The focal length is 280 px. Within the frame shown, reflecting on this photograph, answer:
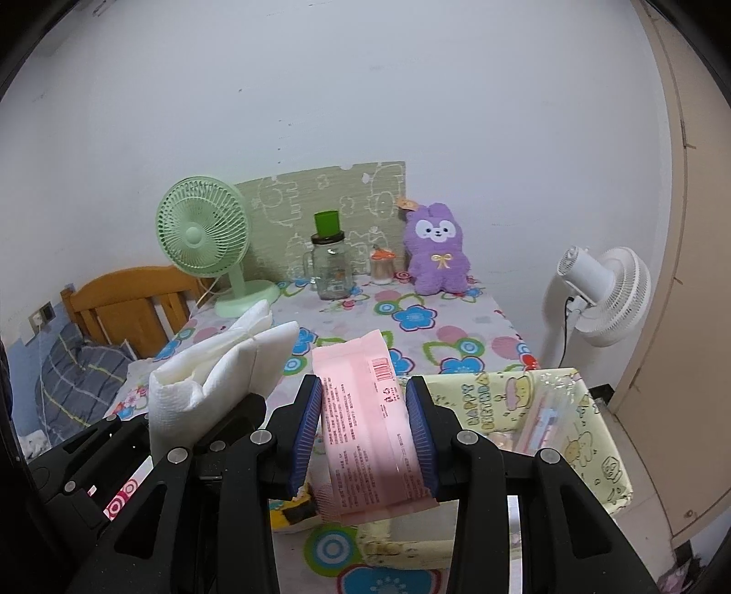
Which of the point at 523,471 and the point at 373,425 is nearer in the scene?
the point at 523,471

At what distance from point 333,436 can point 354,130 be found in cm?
65.7

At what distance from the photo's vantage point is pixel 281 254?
2.350 ft

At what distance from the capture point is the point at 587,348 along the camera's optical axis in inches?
33.45

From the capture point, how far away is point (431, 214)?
615 millimetres

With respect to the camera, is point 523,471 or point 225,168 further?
point 225,168

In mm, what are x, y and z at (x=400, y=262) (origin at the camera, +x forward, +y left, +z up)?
(718, -97, 134)

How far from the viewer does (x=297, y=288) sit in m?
0.694

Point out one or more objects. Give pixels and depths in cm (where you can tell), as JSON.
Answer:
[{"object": "yellow cartoon-print basket", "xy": [593, 438]}, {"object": "purple plush bunny", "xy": [437, 257], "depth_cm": 57.1}, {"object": "white floor fan", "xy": [602, 288], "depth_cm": 51.9}, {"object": "pink tissue pack", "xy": [365, 429], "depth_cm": 10.9}]

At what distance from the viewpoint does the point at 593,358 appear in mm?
874

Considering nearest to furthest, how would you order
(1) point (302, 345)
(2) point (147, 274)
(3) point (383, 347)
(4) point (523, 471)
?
(4) point (523, 471), (3) point (383, 347), (1) point (302, 345), (2) point (147, 274)

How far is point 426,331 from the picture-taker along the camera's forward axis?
47.5cm

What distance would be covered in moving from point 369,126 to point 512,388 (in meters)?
0.613

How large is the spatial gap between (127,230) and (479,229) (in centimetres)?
108.2

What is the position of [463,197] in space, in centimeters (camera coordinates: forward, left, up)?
(62.8, -24.8, 28.8)

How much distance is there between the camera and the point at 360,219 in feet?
2.195

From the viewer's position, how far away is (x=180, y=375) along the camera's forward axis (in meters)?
0.080

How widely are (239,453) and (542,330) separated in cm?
97.6
